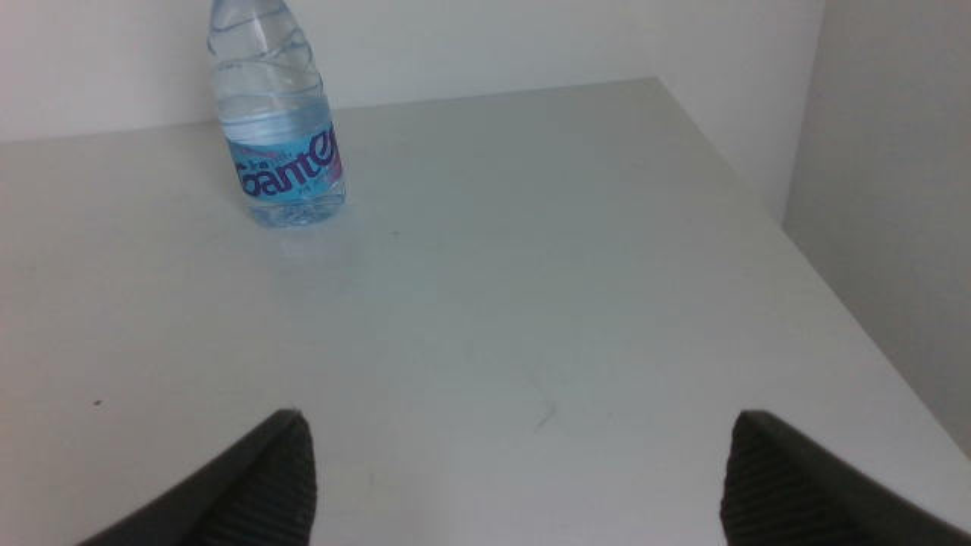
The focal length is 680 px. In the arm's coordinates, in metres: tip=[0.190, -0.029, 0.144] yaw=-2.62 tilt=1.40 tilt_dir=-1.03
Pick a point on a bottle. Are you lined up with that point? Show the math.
Bottle: pixel (267, 85)
Where the gripper would land, going straight down: below the picture
Offset right in the picture ~ -0.137 m
Offset up in the picture ~ 0.320 m
Picture right, in the arm's axes = (cos(yaw), sin(yaw)) = (cos(-2.62), sin(-2.62)) = (-0.867, -0.498)
Picture up, in the arm's axes = (-sin(yaw), cos(yaw)) = (0.498, -0.867)
Move = offset right * picture right + offset up * picture up = -0.137 * (-0.867, -0.498) + 0.320 * (0.498, -0.867) = (0.278, -0.209) m
New position = tip + move = (0.190, -0.029) + (0.278, -0.209) = (0.468, -0.238) m
Length of the move = sqrt(0.278**2 + (-0.209)**2) = 0.348 m
Lined up (within 0.02 m)? 0.348 >= 0.02, so no
